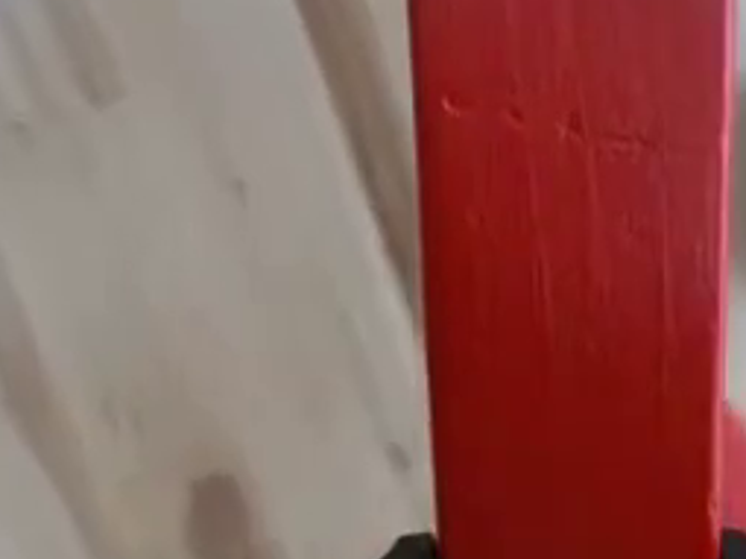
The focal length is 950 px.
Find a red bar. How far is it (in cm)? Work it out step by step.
Pixel: (569, 323)
Opposite edges: (427, 373), (722, 363)
Size in pixels = √((722 - 427)² + (373 - 363)²) = 295 px
Actual size ≈ 2.9 cm
Distance = focal length · actual size / size in pixels = 950 · 2.9 / 295 = 9.3 cm
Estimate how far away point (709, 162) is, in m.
0.09
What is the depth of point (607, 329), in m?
0.09
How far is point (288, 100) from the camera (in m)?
0.24
